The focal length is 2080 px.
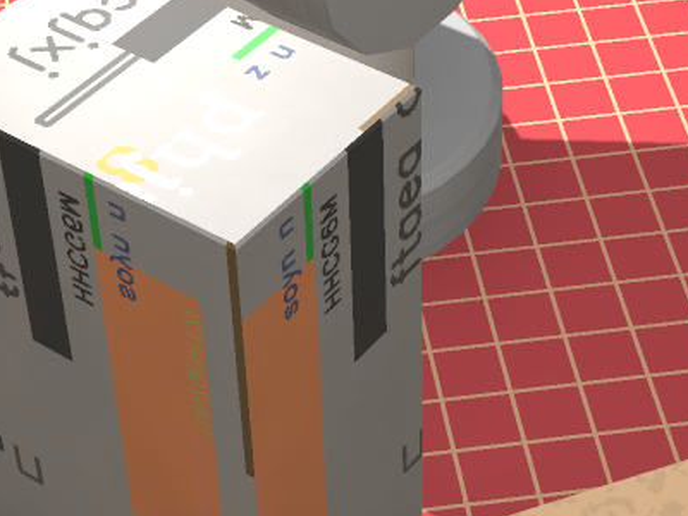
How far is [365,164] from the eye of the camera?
0.46 metres

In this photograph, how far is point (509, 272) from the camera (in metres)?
0.67

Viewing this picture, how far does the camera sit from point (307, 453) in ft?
1.60

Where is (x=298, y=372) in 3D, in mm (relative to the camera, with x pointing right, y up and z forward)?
(-10, -26, 467)

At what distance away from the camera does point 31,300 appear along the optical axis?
486 millimetres

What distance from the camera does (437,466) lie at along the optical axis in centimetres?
60.6

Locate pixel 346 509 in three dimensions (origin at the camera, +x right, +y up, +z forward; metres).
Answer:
(0.001, -0.063, 0.517)

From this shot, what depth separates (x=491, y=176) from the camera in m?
0.69

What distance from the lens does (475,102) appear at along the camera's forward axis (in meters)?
0.68

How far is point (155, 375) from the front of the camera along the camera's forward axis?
18.55 inches

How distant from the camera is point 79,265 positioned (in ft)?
1.52
